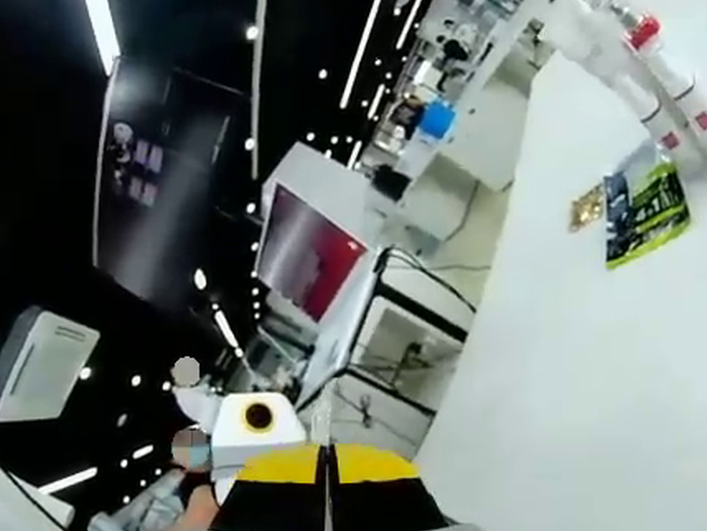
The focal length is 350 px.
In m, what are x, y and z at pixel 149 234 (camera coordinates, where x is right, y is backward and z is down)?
(-0.480, -0.724, -0.081)

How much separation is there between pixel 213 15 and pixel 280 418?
2.962 metres

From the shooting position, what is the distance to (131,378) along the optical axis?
368.8 cm

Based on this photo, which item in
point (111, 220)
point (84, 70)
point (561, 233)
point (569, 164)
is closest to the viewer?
point (561, 233)

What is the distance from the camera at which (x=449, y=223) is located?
3801mm

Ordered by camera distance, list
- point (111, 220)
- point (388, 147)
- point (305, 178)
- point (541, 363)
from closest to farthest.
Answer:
point (541, 363), point (111, 220), point (305, 178), point (388, 147)

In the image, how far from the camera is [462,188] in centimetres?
376.3

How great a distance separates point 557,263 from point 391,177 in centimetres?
349.7

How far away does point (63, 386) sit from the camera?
6.617 feet

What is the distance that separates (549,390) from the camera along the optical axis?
28.9cm

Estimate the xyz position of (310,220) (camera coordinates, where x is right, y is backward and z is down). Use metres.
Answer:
(-0.082, -0.671, -0.089)

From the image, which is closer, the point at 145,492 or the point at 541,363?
the point at 541,363

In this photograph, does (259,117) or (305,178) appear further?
(305,178)

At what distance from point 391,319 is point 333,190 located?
3055 mm

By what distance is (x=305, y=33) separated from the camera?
137.85 inches

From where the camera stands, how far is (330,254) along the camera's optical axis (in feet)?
2.303

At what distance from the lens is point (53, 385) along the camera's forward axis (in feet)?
6.180

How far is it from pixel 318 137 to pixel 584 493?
228.16 inches

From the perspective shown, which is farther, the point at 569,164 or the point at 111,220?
the point at 111,220

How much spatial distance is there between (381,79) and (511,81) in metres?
3.225

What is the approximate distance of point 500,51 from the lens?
2.339 metres

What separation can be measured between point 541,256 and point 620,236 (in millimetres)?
159

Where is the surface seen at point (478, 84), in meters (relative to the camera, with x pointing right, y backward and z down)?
(1.075, -2.547, -1.539)
